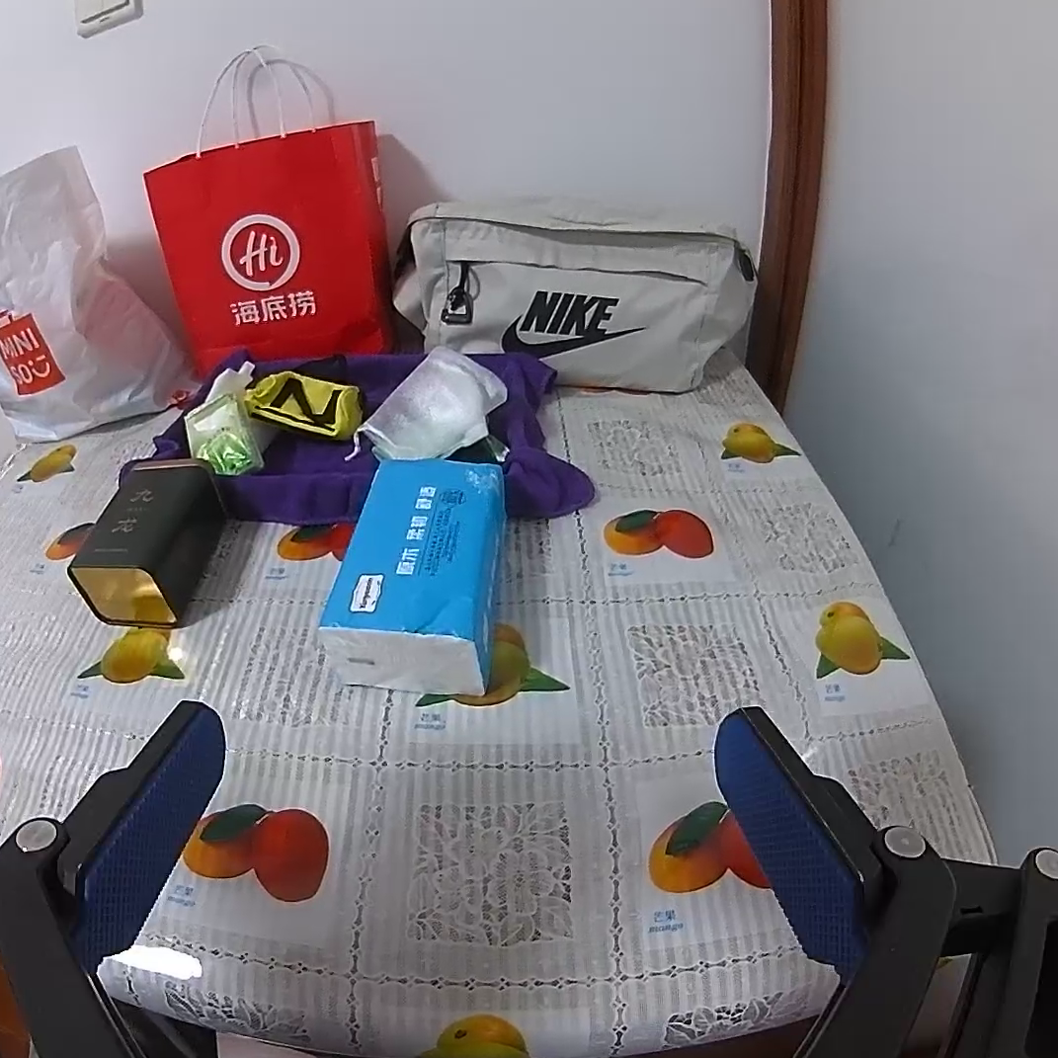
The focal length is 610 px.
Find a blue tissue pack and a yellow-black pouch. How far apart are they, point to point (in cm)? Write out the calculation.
Blue tissue pack: pixel (406, 616), depth ~ 32.2 cm
Yellow-black pouch: pixel (301, 402), depth ~ 54.5 cm
Gap across the image ~ 20.9 cm
Depth gap = 54.5 - 32.2 = 22.3 cm
Straight-line distance = sqrt(gap across the image**2 + depth gap**2) = sqrt(20.9**2 + 22.3**2) = 30.6 cm
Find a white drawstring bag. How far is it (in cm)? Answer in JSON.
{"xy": [76, 354], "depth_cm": 52.1}
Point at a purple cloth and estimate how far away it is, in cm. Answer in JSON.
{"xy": [307, 483], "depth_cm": 45.0}
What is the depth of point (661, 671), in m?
0.349
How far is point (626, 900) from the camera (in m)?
0.251
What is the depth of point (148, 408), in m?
0.613
